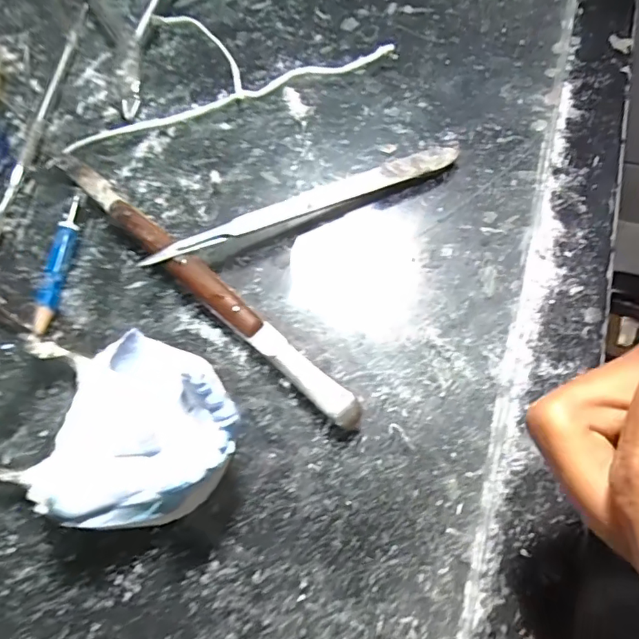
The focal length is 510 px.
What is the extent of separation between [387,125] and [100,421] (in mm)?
172

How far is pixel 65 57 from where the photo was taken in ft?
0.832

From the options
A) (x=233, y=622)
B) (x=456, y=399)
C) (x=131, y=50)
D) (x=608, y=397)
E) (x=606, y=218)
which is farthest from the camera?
(x=131, y=50)

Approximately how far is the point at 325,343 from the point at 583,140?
151 millimetres

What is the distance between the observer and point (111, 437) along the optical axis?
169 mm

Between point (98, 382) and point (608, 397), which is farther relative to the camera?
point (98, 382)

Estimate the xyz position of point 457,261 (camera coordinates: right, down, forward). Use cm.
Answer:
(5.6, -2.4, 20.4)

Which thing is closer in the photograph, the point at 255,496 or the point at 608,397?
the point at 608,397

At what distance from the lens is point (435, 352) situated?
0.619 feet

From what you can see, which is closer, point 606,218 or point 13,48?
point 606,218

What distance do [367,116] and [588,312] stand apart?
0.419 ft

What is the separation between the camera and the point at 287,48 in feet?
0.826

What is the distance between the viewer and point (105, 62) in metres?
0.252

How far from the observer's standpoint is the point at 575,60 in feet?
0.800

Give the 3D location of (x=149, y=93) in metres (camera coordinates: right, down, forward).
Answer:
(-0.082, -0.109, 0.243)

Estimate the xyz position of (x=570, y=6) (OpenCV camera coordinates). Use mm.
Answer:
(127, -159, 257)

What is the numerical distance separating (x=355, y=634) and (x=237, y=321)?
109 mm

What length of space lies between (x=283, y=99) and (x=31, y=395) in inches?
6.57

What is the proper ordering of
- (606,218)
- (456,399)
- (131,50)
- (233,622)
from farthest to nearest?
(131,50) → (606,218) → (456,399) → (233,622)

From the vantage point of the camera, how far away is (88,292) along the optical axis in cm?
20.4

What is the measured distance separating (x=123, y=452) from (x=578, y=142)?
226 mm

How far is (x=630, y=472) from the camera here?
0.101 meters

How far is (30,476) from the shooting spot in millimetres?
170
